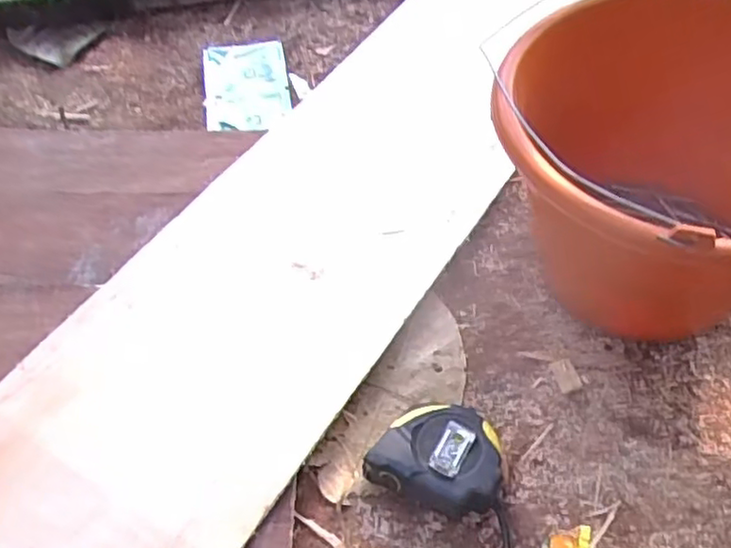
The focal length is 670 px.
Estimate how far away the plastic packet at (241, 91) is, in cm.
68.1
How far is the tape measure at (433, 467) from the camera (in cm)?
43.5
